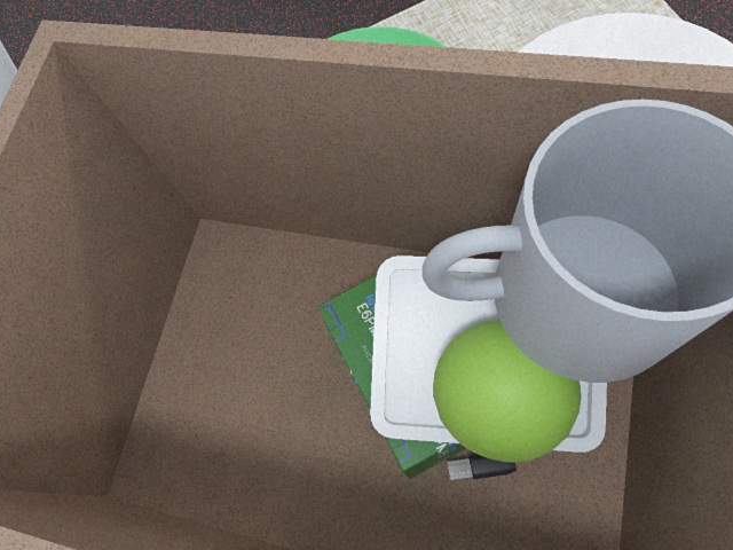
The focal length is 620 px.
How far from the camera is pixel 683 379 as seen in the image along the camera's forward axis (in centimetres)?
33.6

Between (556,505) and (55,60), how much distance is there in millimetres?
408

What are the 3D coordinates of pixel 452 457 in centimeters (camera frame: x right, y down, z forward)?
(6.0, 12.6, 43.4)

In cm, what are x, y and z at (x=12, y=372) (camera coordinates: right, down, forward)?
(-19.8, 5.5, 33.6)

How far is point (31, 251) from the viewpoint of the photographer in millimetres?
336

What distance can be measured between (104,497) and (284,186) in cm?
26.1

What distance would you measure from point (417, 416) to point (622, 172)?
0.177 m

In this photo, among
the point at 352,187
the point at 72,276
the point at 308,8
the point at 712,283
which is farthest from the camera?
the point at 308,8

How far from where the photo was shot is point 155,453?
1.508 ft

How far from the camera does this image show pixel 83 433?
411 millimetres

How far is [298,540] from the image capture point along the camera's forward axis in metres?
0.426

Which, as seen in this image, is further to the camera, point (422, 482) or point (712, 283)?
point (422, 482)

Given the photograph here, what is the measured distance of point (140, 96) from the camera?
364mm

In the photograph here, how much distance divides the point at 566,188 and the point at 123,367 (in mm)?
329

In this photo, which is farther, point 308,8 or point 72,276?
point 308,8

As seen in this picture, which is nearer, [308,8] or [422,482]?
[422,482]

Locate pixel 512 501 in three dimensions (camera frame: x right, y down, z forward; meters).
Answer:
(0.097, 0.151, 0.420)

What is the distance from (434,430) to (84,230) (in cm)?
24.6

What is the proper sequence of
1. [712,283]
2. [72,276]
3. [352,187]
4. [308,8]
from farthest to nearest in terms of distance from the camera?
[308,8]
[352,187]
[72,276]
[712,283]

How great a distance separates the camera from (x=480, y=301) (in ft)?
1.216

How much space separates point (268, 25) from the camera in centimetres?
180.7

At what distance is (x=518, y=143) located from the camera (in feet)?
1.083

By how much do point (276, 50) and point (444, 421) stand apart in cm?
20.5
